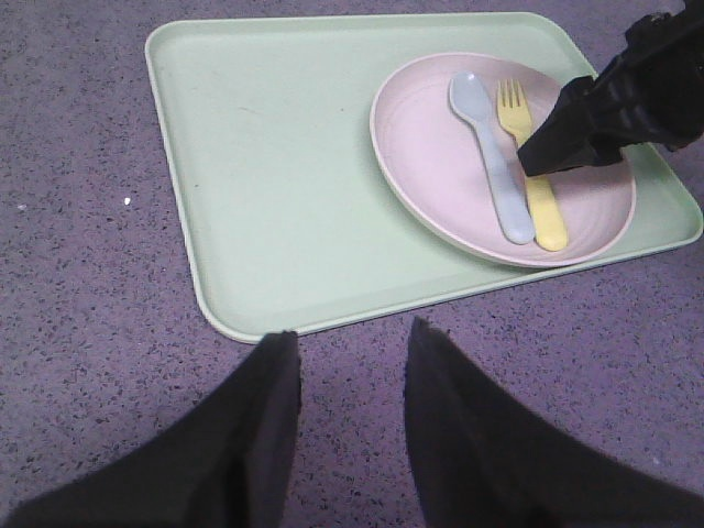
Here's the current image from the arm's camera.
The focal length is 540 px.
[request] Does point column 641, row 51 lie beyond 400 mm of the camera?
a: Yes
b: No
[reply] b
[request] How far from the camera would you say point column 260, row 271 is?
a: 212 mm
b: 89 mm
c: 327 mm
d: 137 mm
[reply] c
[request] What's the z-distance of point column 675, row 30 from the camera?
a: 187 mm
b: 286 mm
[reply] b
[request] the depth at point column 662, row 41?
a: 291 mm
b: 625 mm
[reply] a
